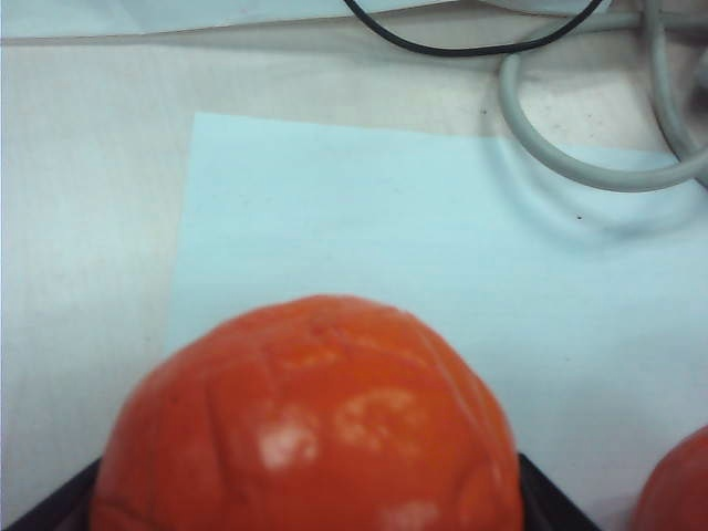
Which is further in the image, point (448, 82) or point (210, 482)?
point (448, 82)

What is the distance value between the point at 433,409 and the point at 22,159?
149 millimetres

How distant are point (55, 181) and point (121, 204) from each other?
2.0 cm

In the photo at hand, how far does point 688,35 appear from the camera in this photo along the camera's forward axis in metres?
0.22

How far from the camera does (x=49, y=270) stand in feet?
0.47

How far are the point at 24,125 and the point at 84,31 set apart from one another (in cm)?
4.1

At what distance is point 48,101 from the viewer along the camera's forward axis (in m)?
0.16

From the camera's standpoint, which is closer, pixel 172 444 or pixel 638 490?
pixel 172 444

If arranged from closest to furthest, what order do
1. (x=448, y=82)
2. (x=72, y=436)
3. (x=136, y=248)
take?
(x=72, y=436)
(x=136, y=248)
(x=448, y=82)

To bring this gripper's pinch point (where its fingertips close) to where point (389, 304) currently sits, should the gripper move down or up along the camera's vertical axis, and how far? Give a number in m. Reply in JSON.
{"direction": "up", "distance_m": 0.024}

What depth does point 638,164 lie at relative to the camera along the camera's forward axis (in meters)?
0.20

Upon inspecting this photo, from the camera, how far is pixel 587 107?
0.20 meters

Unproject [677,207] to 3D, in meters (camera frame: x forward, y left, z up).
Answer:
(0.189, -0.119, 0.021)

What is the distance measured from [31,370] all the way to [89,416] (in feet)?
0.07

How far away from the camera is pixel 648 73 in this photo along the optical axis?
0.700 ft

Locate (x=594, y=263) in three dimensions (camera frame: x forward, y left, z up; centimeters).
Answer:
(17.4, -8.0, 0.0)

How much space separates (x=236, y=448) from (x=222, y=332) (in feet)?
0.26

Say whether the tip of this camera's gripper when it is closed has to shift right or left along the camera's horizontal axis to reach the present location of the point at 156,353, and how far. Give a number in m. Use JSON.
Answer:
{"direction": "left", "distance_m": 0.047}

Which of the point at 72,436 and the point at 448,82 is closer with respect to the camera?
the point at 72,436

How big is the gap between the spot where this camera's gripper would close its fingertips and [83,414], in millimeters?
72

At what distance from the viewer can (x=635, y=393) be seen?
0.16 metres

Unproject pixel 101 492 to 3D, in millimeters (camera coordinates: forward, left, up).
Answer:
(77, 40, -35)

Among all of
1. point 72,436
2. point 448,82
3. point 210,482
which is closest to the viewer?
point 210,482

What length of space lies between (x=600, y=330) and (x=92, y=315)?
0.15 m

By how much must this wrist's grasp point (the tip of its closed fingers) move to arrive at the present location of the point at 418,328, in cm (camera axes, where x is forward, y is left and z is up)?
(5.6, -2.7, 1.8)

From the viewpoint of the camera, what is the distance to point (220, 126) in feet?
0.56

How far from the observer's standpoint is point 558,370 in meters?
0.16
